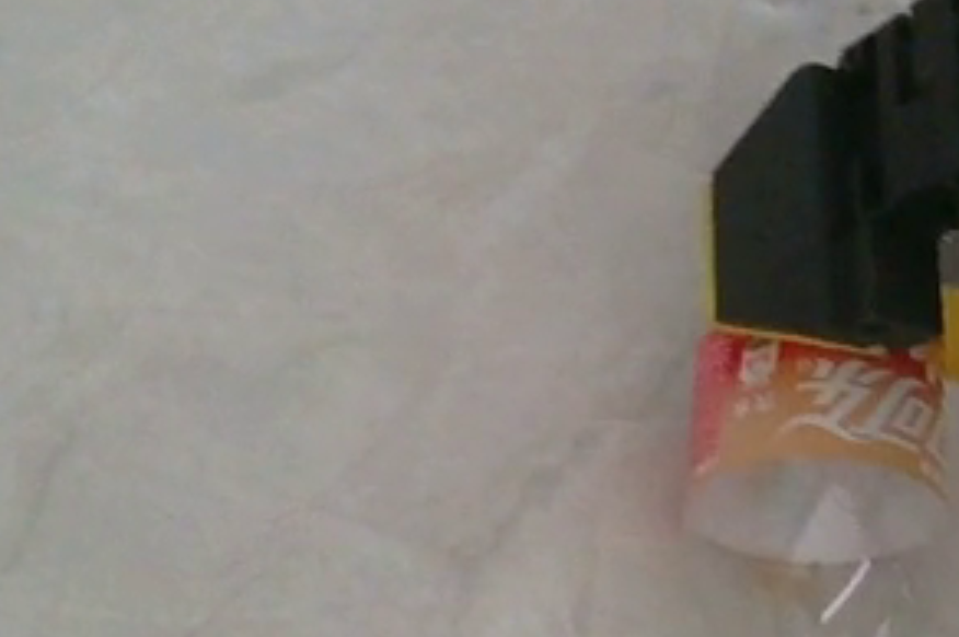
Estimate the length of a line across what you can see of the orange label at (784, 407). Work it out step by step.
Physical span ≈ 5.9 cm
Opposite edges: (693, 402), (942, 416)
Span in the image = √((942 − 693)² + (416 − 402)²) = 249 px
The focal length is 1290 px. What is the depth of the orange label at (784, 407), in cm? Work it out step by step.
Distance from the camera = focal length × physical span ÷ span in the image = 1290 × 5.9 ÷ 249 = 30.6 cm
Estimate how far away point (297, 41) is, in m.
0.406
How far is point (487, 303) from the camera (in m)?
0.369
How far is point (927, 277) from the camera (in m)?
0.258
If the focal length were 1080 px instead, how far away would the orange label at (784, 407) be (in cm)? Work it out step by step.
Distance from the camera = focal length × physical span ÷ span in the image = 1080 × 5.9 ÷ 249 = 25.6 cm
